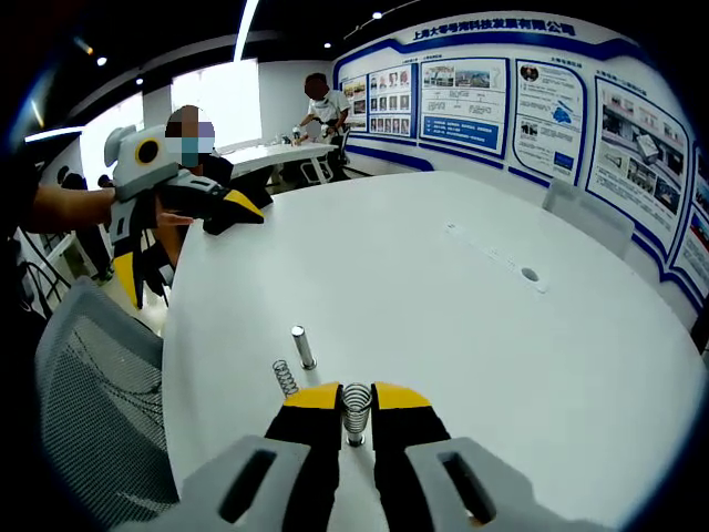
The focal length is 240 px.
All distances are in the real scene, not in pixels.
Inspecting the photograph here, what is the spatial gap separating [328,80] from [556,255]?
5041mm

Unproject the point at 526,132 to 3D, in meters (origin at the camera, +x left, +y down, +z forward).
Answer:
(-1.443, -1.218, 1.334)

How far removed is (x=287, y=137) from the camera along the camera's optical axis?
2.884 metres

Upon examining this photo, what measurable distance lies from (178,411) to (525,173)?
7.914 ft

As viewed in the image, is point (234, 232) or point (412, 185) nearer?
point (234, 232)

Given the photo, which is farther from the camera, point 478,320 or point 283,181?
point 283,181

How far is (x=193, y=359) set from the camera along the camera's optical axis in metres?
0.225

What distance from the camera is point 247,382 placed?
0.690ft

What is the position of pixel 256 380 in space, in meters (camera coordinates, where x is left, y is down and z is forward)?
(0.108, 0.113, 0.214)

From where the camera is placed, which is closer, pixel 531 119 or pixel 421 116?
pixel 531 119

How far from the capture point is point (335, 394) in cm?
9.1

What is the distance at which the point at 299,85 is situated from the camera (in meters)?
3.304

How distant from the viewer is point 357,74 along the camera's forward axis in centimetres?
287.5

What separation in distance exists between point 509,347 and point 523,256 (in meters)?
0.266

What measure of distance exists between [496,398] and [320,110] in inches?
116.05

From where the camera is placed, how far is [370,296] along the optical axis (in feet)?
1.051

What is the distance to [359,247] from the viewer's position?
42.6cm

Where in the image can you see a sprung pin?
[355, 412]
